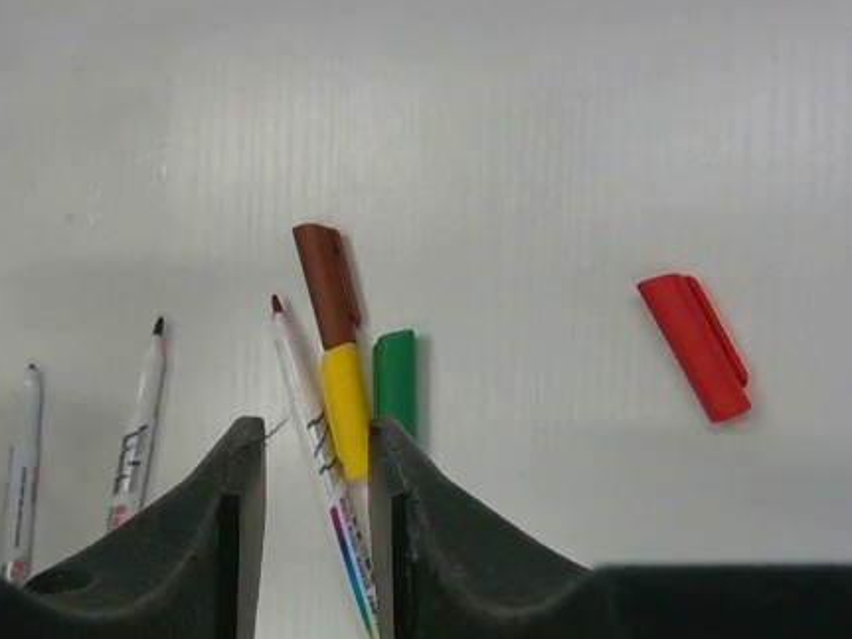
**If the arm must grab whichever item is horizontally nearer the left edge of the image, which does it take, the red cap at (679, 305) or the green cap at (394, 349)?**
the green cap

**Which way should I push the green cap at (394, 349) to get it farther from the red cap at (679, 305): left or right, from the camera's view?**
left

